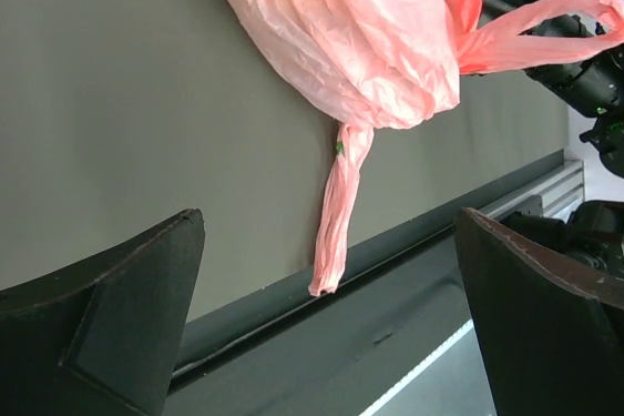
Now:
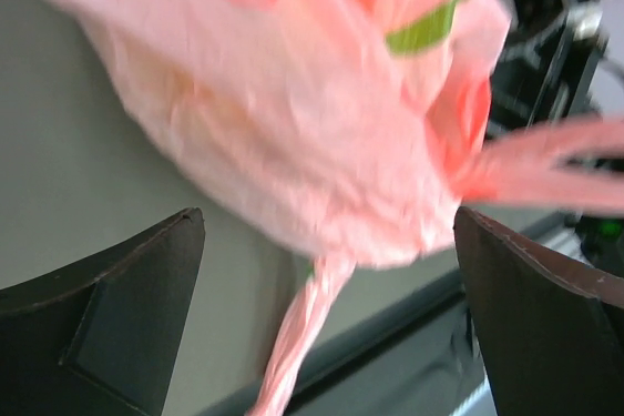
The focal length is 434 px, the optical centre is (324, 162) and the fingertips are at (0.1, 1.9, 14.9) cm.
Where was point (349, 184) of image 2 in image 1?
[392, 46]
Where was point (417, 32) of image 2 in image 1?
out of view
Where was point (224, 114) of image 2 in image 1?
out of view
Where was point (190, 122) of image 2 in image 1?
out of view
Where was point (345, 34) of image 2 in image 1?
out of view
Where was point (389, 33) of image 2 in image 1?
out of view
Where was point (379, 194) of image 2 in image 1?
[410, 57]
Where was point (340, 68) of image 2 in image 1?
out of view
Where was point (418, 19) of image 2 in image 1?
out of view
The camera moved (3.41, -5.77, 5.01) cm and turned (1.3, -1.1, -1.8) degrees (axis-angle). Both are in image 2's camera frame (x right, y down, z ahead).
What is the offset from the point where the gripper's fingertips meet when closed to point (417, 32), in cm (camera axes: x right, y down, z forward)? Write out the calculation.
Same point in image 1: out of view, so can't triangulate
Depth by eye ≈ 20.5 cm
Right of the camera = (x − centre x) × depth ÷ focal length = (417 − 324) × 20.5 ÷ 434 = 4.4 cm
Down from the camera = (y − centre y) × depth ÷ focal length = (32 − 162) × 20.5 ÷ 434 = -6.1 cm
From the fingertips = (right, down, depth) − fingertips = (4.4, -6.1, 20.5) − (0.1, 1.9, 14.9) = (4.3, -8.0, 5.6) cm
Between the fingers? no
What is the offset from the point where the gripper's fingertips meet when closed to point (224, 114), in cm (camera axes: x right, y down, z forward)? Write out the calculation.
Same point in image 1: out of view, so can't triangulate
Depth by eye ≈ 19.3 cm
Right of the camera = (x − centre x) × depth ÷ focal length = (224 − 324) × 19.3 ÷ 434 = -4.4 cm
Down from the camera = (y − centre y) × depth ÷ focal length = (114 − 162) × 19.3 ÷ 434 = -2.1 cm
From the fingertips = (right, down, depth) − fingertips = (-4.4, -2.1, 19.3) − (0.1, 1.9, 14.9) = (-4.5, -4.0, 4.4) cm
Between the fingers? no
